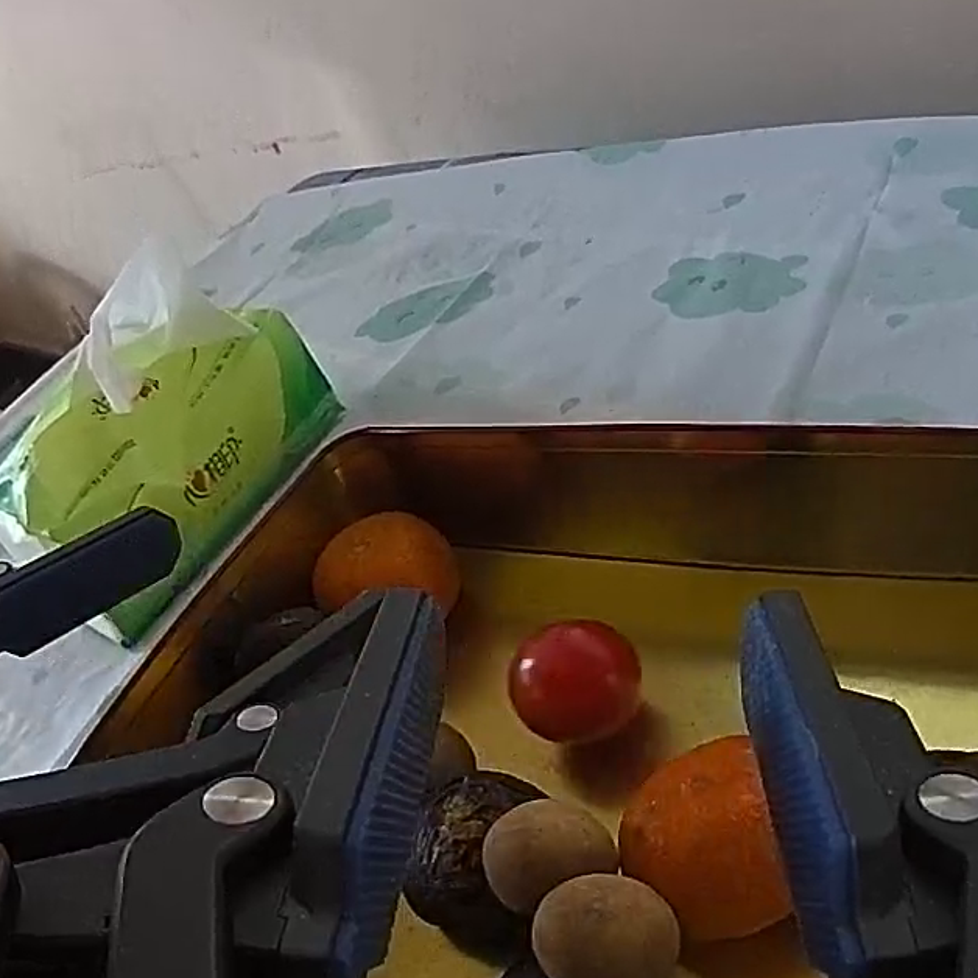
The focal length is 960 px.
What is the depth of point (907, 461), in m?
0.199
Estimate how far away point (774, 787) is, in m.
0.096
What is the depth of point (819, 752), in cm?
8.3
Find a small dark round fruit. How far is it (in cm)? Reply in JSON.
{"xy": [449, 891], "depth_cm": 17.1}
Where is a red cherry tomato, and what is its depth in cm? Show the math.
Position in the image: (570, 679)
Opposite edges: (508, 682), (639, 682)
Size in pixels = 639 - 508 = 131 px
Actual size ≈ 2.9 cm
Depth = focal length · actual size / size in pixels = 960 · 2.9 / 131 = 21.3 cm
